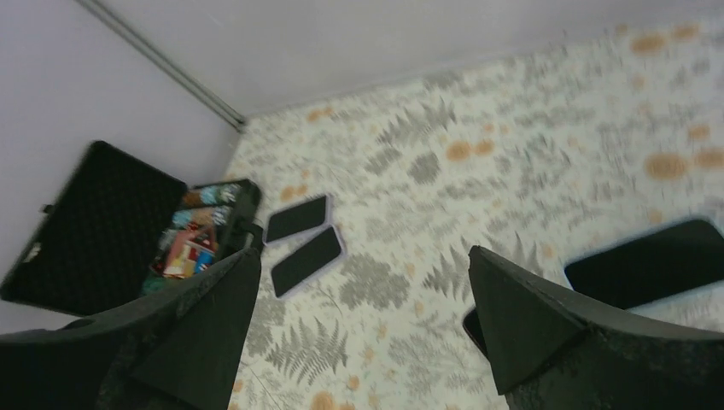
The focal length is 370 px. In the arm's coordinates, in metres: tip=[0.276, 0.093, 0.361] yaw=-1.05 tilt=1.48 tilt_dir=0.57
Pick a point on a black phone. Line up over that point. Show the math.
Black phone: at (667, 262)
Where the gripper would land: (527, 381)
Gap right in the picture ≈ 0.162 m
Gap up in the picture ≈ 0.095 m
Picture right, in the arm's axes = (cos(yaw), sin(yaw)) = (cos(-1.05), sin(-1.05)) = (0.498, -0.867)
Picture up, in the arm's axes = (-sin(yaw), cos(yaw)) = (0.867, 0.498)
Move = gap right × picture right + gap up × picture up = 0.162 × (0.498, -0.867) + 0.095 × (0.867, 0.498) = (0.163, -0.093) m
Target = tip + move = (0.276, 0.093) + (0.163, -0.093) = (0.439, 0.000) m
Distance to move = √(0.163² + (-0.093)²) = 0.188 m
Already lined up (within 0.02 m)? 0.188 ≥ 0.02, so no
